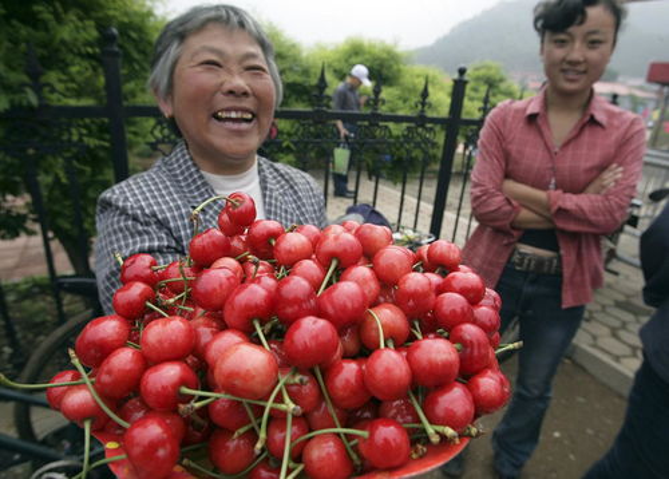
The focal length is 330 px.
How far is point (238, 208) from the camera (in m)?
0.245
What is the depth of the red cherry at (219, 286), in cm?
18.6
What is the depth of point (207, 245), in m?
0.220
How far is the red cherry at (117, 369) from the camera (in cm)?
16.9
